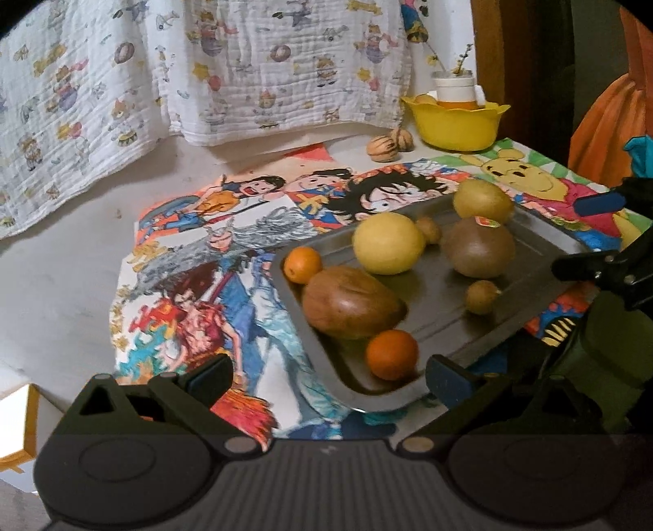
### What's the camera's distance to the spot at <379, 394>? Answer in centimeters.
The depth is 18.4 centimeters.

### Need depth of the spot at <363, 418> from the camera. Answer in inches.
Roughly 6.8 inches.

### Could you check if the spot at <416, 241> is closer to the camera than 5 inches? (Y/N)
N.

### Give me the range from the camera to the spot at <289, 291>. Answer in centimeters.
About 25.6 centimeters from the camera.

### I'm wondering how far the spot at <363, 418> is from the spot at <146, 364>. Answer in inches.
Looks like 7.5 inches.

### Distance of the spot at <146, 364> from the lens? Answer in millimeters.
Somewhere near 226 millimeters.

